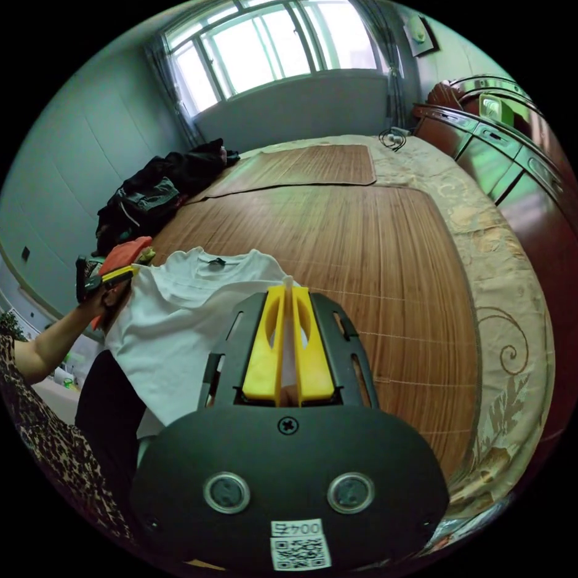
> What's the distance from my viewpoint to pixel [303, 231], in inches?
16.2 inches
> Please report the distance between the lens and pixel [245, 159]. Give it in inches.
40.6 inches
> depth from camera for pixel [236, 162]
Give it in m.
1.049 metres
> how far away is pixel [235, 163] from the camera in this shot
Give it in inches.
40.5 inches
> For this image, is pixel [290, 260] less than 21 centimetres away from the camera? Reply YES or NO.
NO
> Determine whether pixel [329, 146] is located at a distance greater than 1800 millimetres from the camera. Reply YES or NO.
NO
